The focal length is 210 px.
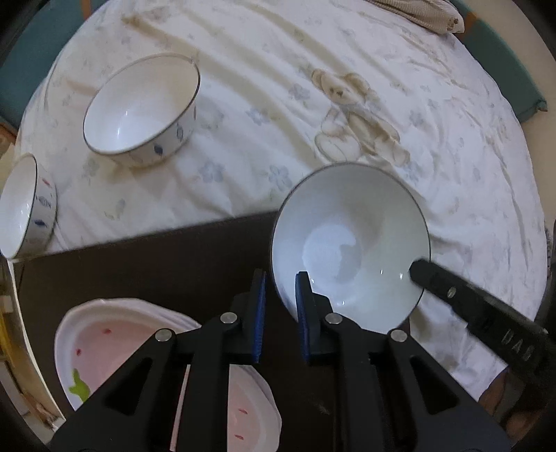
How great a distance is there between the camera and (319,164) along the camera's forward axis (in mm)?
182

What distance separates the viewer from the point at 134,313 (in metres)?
0.099

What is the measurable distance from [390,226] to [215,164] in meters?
0.144

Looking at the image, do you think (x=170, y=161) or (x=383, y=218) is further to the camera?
(x=170, y=161)

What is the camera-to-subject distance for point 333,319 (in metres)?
0.077

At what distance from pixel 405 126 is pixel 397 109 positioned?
2.4cm

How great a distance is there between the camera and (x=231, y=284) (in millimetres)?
153

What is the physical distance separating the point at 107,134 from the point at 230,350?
215 mm

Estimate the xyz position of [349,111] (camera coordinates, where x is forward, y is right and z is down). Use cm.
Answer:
(19.6, 7.3, -11.9)

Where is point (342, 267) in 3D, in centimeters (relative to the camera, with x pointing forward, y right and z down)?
(15.0, 4.6, 3.2)

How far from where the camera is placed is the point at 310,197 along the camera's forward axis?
0.127m

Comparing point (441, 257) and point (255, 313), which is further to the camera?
point (441, 257)

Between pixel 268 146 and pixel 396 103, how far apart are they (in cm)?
16.8

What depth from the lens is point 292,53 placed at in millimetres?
199

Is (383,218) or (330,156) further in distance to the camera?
(330,156)

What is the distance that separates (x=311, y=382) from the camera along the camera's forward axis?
0.479 feet

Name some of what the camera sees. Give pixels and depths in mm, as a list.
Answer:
- dark board [156, 257]: 147 mm
- bed [278, 104]: 186 mm

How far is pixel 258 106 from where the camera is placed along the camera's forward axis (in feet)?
0.601
